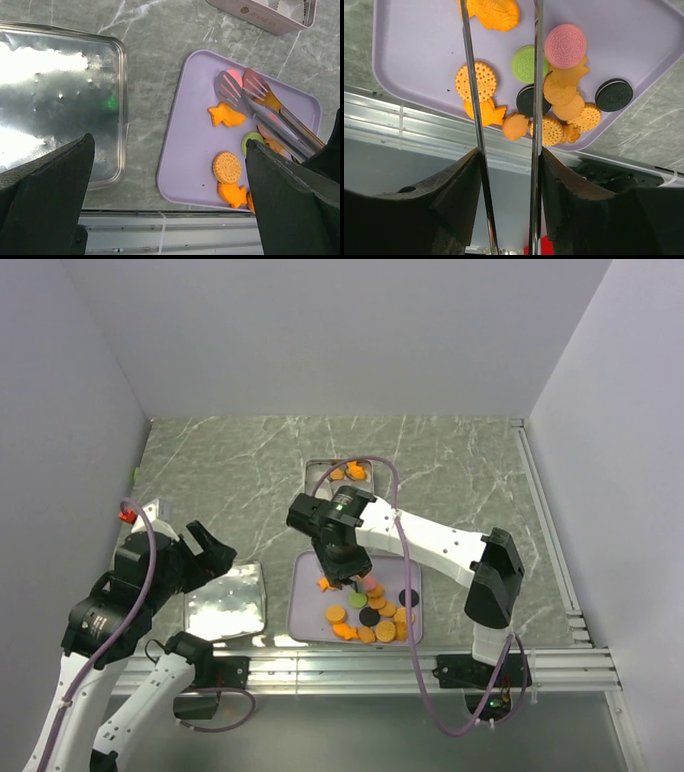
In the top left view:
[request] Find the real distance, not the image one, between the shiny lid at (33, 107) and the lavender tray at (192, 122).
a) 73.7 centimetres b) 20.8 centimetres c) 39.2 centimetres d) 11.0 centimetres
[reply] b
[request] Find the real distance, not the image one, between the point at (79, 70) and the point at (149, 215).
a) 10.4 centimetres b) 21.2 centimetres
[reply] b
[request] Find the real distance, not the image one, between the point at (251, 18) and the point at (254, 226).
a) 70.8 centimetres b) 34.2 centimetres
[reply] b
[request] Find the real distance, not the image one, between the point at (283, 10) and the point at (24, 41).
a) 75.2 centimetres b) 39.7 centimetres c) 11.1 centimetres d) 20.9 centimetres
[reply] b
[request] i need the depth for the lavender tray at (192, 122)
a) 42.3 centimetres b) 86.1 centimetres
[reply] a
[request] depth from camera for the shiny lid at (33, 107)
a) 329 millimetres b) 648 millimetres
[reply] a
